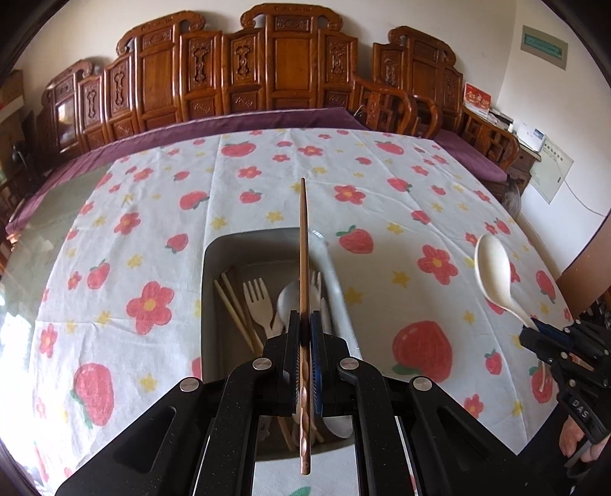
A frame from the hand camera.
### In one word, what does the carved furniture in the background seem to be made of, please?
Wood

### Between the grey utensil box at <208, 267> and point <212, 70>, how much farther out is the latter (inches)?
23.3 in

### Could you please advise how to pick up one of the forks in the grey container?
Grip it gently by the handle.

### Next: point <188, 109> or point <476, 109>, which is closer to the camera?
point <188, 109>

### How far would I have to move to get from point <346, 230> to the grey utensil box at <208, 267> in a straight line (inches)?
7.6 in

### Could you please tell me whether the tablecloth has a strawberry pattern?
Yes, the tablecloth is printed with strawberries.

